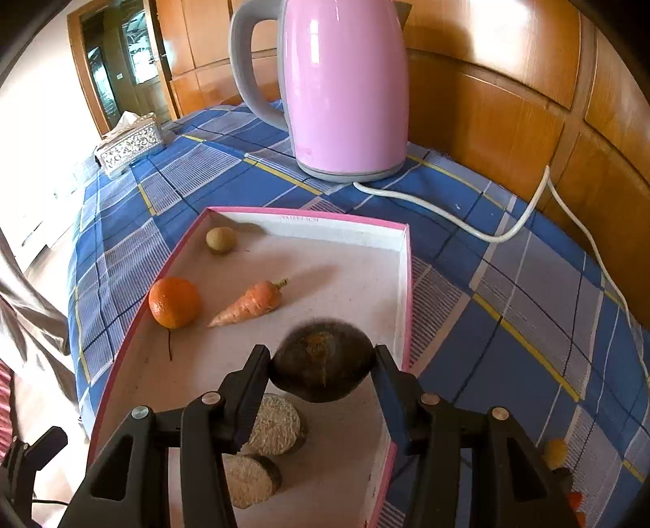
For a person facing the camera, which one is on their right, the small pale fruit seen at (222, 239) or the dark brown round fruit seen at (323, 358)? the small pale fruit
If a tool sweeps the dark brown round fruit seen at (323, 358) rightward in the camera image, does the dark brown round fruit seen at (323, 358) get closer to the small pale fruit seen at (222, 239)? no
